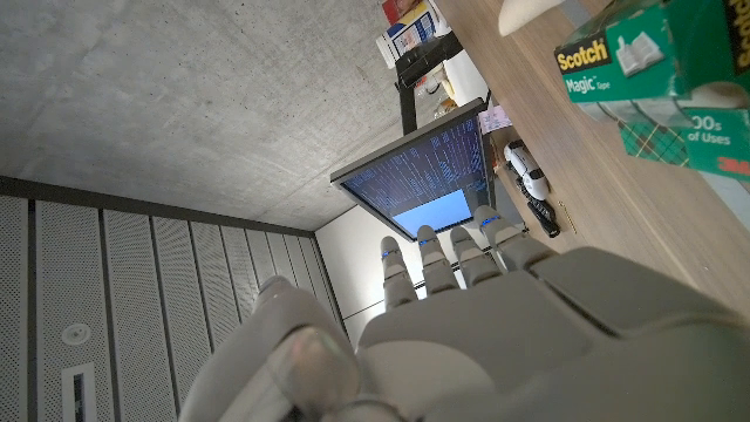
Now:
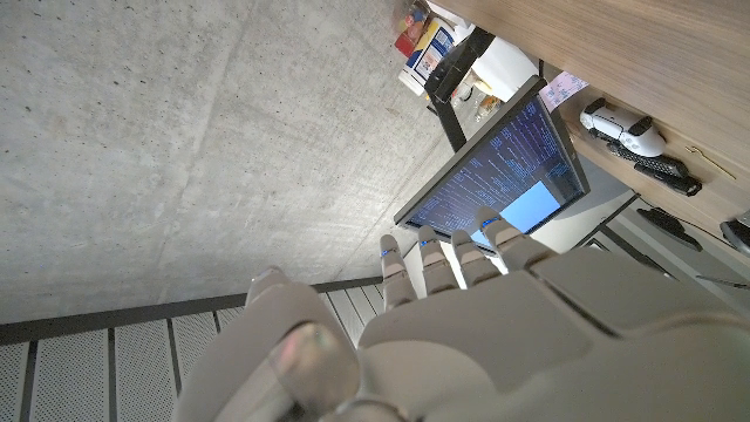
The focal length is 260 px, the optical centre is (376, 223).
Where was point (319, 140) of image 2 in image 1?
[277, 66]
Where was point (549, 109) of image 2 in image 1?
[482, 131]
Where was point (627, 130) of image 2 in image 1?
[529, 172]
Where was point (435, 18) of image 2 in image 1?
[425, 1]
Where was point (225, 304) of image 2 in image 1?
[117, 205]
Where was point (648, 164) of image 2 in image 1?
[535, 204]
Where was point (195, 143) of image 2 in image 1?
[117, 0]
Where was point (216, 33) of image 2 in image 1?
out of view
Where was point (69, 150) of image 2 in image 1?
out of view
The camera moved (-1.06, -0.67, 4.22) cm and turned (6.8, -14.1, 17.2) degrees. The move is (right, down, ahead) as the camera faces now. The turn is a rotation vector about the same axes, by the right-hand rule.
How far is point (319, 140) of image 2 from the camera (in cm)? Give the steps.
Match in image 1: (277, 66)
Lens distortion: small, but non-square pixels can throw off triangulation
Depth: about 115.5 cm
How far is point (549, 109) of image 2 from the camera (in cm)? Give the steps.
Match in image 1: (482, 131)
Lens distortion: small, but non-square pixels can throw off triangulation
Depth: about 49.4 cm
